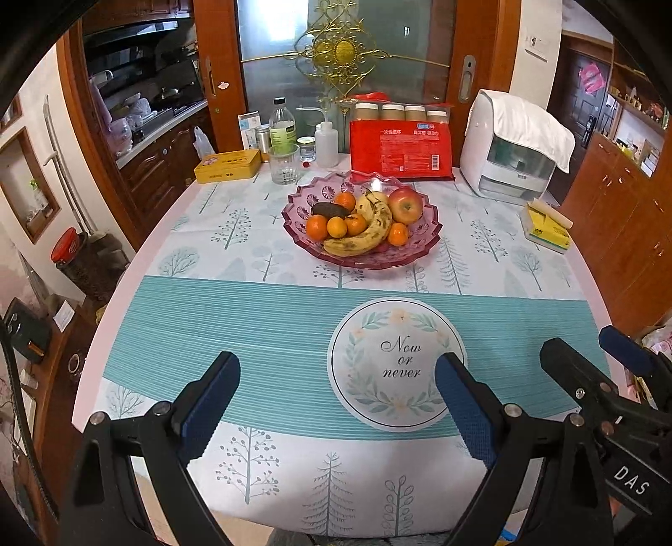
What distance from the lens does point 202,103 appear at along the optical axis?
4.768 ft

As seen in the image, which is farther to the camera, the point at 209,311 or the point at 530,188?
the point at 530,188

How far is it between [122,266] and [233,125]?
1.159 m

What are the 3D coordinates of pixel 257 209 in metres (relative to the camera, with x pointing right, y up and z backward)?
(-0.172, 0.168, -0.543)

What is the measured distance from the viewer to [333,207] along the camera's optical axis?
447 millimetres

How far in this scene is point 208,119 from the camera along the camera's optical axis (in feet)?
5.193

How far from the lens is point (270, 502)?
221mm

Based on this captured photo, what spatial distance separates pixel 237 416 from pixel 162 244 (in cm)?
41.8

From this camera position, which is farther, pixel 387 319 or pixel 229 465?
pixel 387 319

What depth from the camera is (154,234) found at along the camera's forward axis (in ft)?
1.670

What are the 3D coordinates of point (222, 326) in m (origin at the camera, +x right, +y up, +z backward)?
(-0.172, -0.064, -0.369)

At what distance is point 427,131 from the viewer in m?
0.529

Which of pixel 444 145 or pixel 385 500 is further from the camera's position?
pixel 444 145

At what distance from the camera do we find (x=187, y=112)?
1.313 metres

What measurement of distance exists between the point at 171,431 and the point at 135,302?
0.470 meters

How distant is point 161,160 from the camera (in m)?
1.205

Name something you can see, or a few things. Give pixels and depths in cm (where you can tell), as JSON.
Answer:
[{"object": "pink glass fruit dish", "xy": [424, 242]}, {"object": "dark avocado", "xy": [330, 210], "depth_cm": 44.4}, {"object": "red apple", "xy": [405, 206], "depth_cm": 42.2}, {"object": "red packet", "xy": [401, 151], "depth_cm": 54.9}, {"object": "yellow tin", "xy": [229, 166], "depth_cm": 60.5}, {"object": "white appliance", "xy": [515, 147], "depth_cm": 45.5}]

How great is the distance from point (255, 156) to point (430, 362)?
65.7cm
